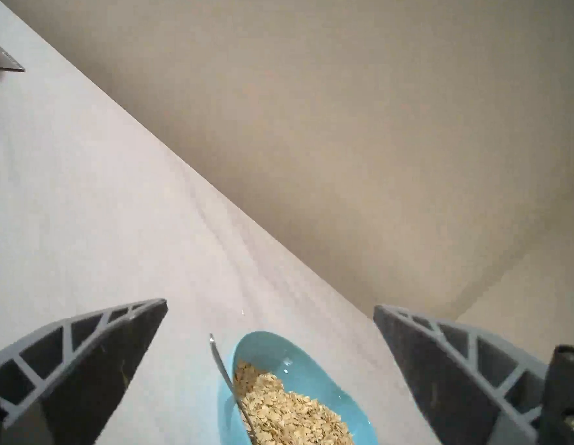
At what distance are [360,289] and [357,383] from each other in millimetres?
727

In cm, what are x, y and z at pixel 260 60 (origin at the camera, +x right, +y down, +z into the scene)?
(-7.5, -48.1, 90.8)

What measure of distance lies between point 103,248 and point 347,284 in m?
1.068

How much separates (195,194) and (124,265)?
0.404 m

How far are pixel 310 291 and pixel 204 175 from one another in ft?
1.664

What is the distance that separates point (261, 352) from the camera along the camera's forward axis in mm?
355

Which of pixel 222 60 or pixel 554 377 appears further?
pixel 222 60

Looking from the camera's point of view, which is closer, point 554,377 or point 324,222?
point 554,377

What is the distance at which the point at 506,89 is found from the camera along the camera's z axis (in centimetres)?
105.2

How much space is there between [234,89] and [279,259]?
1.735ft

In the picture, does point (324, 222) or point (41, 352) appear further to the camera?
point (324, 222)

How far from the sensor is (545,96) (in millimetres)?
1087

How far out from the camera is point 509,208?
50.01 inches

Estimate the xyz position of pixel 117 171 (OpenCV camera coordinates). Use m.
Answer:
(-0.282, -0.086, 0.502)

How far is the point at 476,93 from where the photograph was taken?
104.2 cm

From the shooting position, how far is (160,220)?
19.23 inches

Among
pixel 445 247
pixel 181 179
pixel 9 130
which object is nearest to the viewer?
pixel 9 130

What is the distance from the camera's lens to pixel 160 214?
506 mm

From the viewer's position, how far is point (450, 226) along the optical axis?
1.250 meters

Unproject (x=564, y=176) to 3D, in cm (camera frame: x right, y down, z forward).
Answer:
(123.7, -20.3, 125.9)

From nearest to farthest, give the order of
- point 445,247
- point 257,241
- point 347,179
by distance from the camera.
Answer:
point 257,241
point 347,179
point 445,247

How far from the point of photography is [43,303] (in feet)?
0.731

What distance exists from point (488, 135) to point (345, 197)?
1.924 ft
